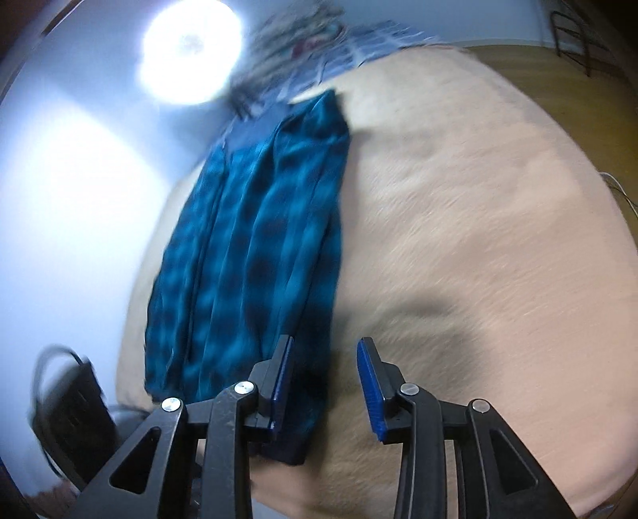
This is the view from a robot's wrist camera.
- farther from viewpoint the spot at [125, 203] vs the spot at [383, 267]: The spot at [125, 203].
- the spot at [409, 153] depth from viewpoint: 0.239 m.
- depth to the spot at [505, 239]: 0.150 m.
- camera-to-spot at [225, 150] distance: 0.538 m.
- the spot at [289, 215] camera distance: 0.276 m.
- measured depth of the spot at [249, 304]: 0.255 m.
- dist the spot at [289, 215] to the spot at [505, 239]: 0.221 m.
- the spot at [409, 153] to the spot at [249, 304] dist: 0.243 m.
